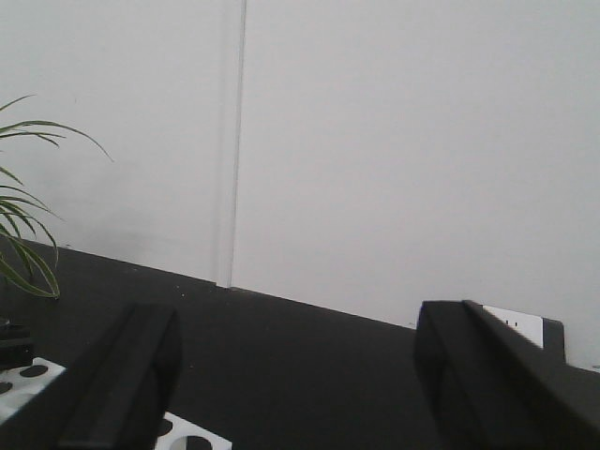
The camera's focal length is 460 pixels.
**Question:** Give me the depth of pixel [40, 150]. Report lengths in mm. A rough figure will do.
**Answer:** Approx. 1019 millimeters.

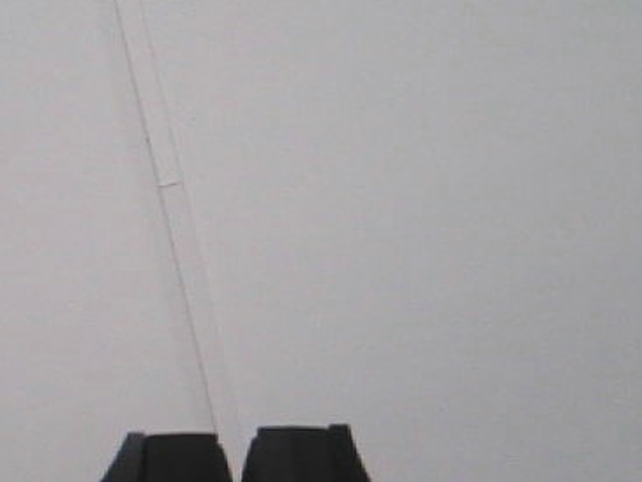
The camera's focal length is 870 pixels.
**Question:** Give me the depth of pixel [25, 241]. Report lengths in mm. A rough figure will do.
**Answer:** Approx. 881 millimeters.

